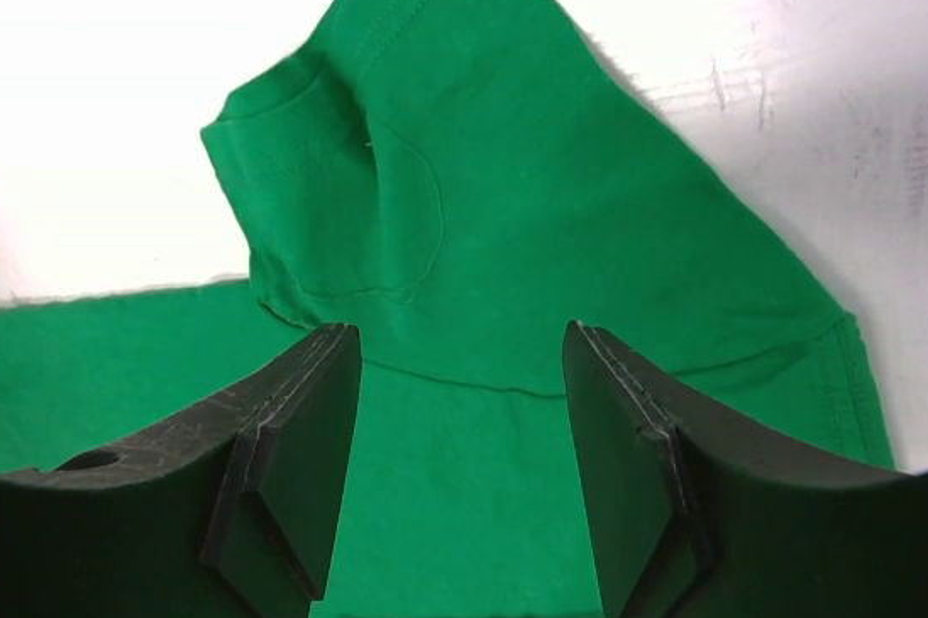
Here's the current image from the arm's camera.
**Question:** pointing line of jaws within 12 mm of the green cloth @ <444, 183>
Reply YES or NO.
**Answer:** NO

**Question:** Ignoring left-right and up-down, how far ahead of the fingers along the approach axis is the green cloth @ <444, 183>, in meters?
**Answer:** 0.074

